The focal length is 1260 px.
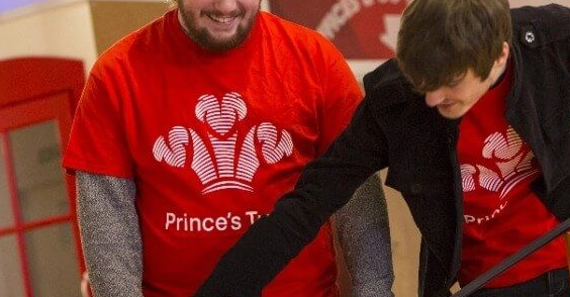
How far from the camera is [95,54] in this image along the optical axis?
5.09 m

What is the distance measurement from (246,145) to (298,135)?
0.38ft

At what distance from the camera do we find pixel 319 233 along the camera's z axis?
2529 mm

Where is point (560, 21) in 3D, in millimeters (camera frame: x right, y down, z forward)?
(487, -224, 2217)

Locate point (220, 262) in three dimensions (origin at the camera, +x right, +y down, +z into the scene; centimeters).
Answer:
(-11, 20, 223)

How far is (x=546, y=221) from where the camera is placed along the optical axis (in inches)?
92.2

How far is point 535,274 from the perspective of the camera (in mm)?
2325

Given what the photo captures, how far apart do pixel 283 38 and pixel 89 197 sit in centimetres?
50

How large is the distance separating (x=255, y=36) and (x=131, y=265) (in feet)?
1.66

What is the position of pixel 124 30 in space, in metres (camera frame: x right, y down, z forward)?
(-0.66, -0.49, 5.23)

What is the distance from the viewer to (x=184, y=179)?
7.84ft

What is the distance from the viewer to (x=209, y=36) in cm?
238

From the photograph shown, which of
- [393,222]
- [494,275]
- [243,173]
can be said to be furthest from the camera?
[393,222]

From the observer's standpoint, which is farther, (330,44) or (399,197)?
(399,197)

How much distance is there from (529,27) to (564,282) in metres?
0.48

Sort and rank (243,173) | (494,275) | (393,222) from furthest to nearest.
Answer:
(393,222) > (243,173) > (494,275)

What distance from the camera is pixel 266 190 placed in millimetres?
2424

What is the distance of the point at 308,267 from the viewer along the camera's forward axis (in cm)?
246

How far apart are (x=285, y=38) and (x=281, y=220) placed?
46 centimetres

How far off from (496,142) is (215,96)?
21.7 inches

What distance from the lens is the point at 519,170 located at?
228 cm

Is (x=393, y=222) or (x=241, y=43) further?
(x=393, y=222)

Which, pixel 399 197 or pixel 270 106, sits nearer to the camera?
pixel 270 106
